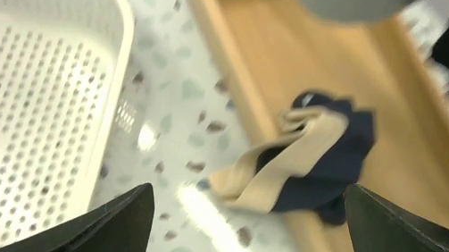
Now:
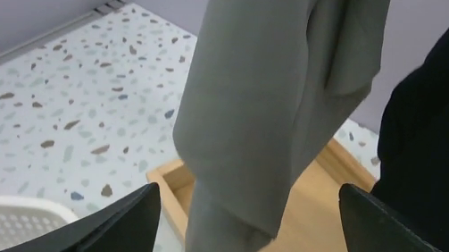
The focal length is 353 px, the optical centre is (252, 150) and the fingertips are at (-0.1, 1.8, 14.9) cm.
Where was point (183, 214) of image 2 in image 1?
[226, 29]
